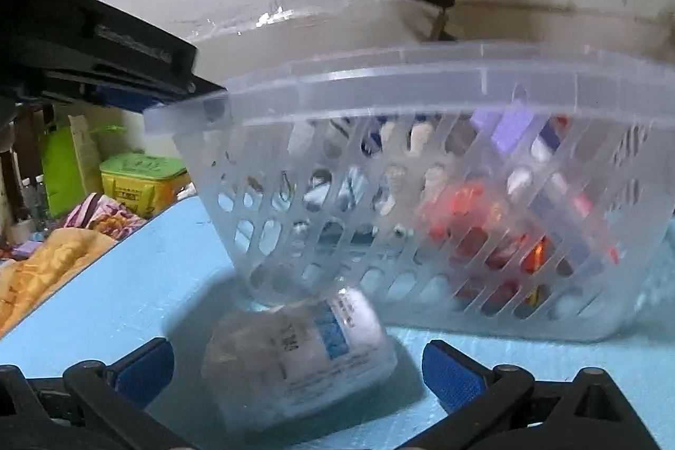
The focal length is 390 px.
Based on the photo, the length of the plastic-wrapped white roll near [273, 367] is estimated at seven centimetres.
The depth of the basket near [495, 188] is thirteen centimetres.
